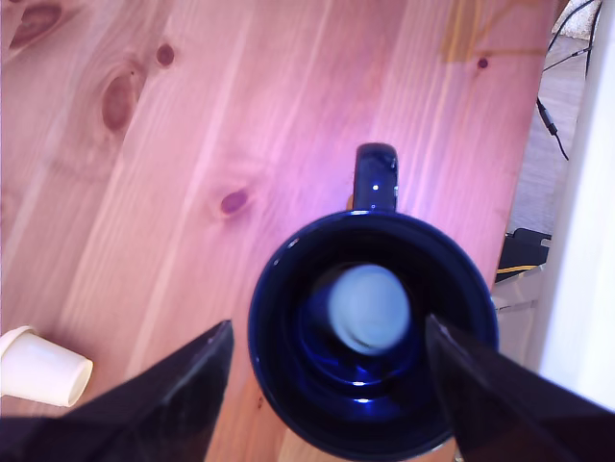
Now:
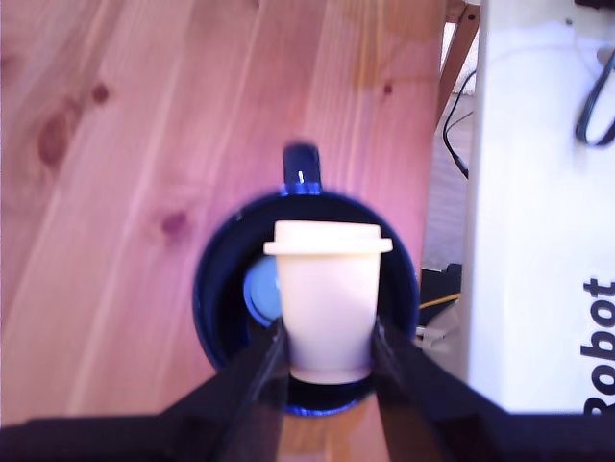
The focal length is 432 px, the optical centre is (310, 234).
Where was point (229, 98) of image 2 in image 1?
[300, 65]
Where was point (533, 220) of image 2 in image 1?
out of view
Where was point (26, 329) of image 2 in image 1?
[88, 297]
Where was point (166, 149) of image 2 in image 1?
[230, 121]
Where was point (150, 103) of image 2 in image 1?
[216, 67]
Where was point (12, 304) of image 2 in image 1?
[75, 271]
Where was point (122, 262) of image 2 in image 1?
[181, 238]
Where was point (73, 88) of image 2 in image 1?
[139, 46]
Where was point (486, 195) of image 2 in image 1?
[586, 201]
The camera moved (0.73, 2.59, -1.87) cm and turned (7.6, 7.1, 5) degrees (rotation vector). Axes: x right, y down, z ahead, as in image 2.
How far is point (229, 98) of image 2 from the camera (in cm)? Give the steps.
In image 1: (300, 65)
Lens distortion: small
Corrected for the turn = (300, 65) rotated by (-7.6, -7.1, -5) degrees = (236, 130)
Parallax in y = 130 - 98 = 32 px
Pixels from centre = 130 - 234 = -104 px
Depth = (focal length * move down - pixels from centre * move ahead) / parallax = (432 * 2.59 - (-104) * (-1.87)) / 32 = (1118.88 - 194.48) / 32 = 924.4 / 32 = 28.9 cm
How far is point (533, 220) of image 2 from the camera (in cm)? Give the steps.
In image 1: out of view, so can't triangulate
Depth: about 25.5 cm
